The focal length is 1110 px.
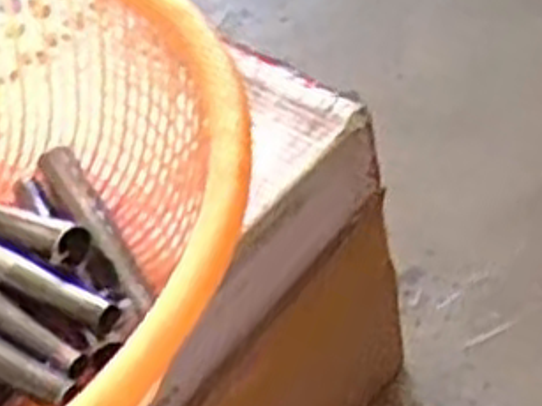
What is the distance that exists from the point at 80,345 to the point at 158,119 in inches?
5.42

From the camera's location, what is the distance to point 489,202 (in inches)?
38.58

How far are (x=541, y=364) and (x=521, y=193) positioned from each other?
17.2cm

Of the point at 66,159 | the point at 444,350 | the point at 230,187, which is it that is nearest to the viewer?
the point at 230,187

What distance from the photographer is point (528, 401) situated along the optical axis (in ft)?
2.849

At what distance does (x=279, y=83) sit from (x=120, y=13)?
12.7 centimetres

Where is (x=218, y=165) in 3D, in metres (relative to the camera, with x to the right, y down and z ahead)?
(-0.023, -0.017, 0.501)

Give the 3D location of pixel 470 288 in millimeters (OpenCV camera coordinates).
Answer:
(169, 73, 930)

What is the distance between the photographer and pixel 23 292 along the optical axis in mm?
578

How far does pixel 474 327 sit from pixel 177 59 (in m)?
0.433

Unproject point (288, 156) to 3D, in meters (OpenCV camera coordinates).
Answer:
(0.011, -0.028, 0.674)

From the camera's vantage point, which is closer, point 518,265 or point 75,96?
point 75,96

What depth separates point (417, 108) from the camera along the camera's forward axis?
1.078m

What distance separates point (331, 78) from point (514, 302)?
37.0 centimetres

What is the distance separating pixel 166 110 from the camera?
621mm

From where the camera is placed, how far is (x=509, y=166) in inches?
39.08

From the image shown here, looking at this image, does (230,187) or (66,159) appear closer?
(230,187)

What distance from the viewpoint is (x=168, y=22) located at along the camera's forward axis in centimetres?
58.3

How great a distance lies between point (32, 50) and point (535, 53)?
0.647m

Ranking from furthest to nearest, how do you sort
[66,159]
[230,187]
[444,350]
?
[444,350]
[66,159]
[230,187]

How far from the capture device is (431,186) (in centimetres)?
98.4

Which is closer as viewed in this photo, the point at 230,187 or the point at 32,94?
the point at 230,187

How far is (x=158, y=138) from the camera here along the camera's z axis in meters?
0.632
